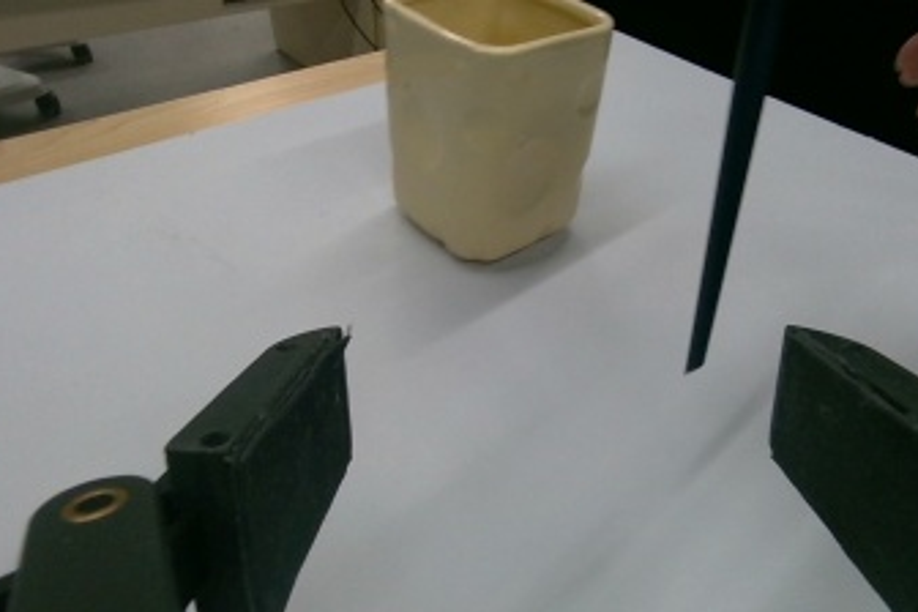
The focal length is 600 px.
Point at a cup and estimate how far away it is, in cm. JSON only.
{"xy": [498, 61], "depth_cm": 22.1}
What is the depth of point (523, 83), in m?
0.231
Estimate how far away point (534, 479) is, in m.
0.218
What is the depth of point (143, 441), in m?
0.216
